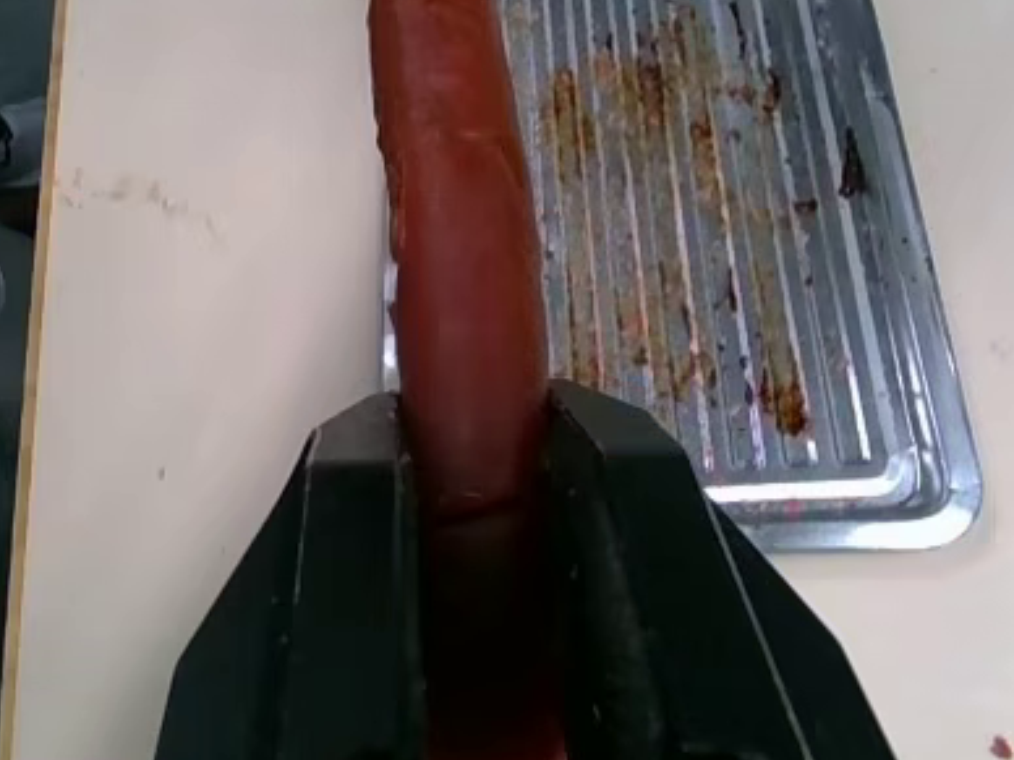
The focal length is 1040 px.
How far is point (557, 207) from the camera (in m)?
0.28
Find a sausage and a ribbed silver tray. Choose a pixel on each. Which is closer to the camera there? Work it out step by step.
Sausage: pixel (458, 189), depth ~ 9.4 cm
Ribbed silver tray: pixel (738, 262), depth ~ 26.5 cm
Compare the depths: 9.4 < 26.5
Closer: sausage
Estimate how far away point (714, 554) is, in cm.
6.9
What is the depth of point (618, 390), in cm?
25.5
